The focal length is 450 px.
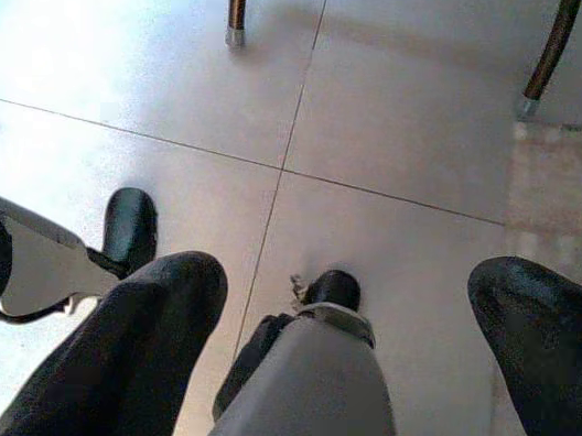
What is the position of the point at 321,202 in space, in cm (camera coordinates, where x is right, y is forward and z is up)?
(4.1, 60.5, 2.1)

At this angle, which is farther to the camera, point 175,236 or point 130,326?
point 175,236

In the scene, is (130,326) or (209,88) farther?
(209,88)

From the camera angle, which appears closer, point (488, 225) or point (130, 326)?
point (130, 326)

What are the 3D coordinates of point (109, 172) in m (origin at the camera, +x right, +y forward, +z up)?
(-0.249, 0.629, 0.063)

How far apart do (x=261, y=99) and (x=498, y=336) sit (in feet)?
1.843

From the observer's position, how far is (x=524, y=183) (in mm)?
593

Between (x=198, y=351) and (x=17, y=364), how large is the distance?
0.655 meters

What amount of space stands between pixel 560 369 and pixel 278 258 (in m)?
0.545

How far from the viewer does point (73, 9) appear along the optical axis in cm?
63.7

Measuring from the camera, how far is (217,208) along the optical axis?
0.617 m

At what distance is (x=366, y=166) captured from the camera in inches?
23.71

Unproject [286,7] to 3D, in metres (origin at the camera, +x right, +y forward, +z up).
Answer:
(-0.006, 0.613, 0.288)

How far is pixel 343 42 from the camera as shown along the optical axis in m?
0.608

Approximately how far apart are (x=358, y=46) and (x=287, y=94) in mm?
117

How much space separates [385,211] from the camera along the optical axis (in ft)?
1.967

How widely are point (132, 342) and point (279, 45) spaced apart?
1.975ft

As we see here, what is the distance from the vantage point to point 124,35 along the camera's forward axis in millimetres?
630

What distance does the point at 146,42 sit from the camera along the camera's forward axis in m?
0.627

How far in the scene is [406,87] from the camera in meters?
0.600

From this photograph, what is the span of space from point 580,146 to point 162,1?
60.5 centimetres
